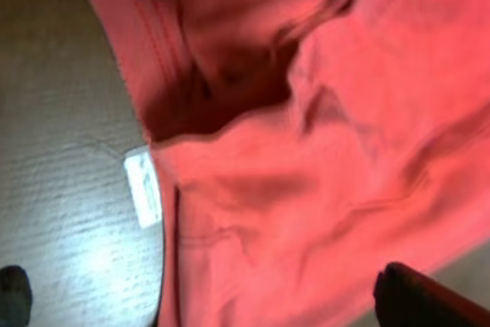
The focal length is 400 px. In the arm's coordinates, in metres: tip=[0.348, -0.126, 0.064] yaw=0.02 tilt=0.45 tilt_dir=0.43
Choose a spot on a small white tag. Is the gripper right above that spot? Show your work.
Small white tag: pixel (143, 188)
Going straight down, the gripper lands at: (127, 179)
Gap right in the image ≈ 0.006 m
Gap up in the image ≈ -0.004 m
Image right, in the arm's axes = (cos(yaw), sin(yaw)) = (cos(0.02), sin(0.02)) = (1.000, 0.020)
Image up, in the arm's axes = (-sin(yaw), cos(yaw)) = (-0.020, 1.000)
Move = gap right × image right + gap up × image up = 0.006 × (1.000, 0.020) + (-0.004) × (-0.020, 1.000) = (0.006, -0.004) m
Goal = tip + move = (0.348, -0.126) + (0.006, -0.004) = (0.354, -0.130) m
Length of the move = √(0.006² + (-0.004)²) = 0.007 m
Lined up (within 0.02 m)? 0.007 < 0.02, so yes
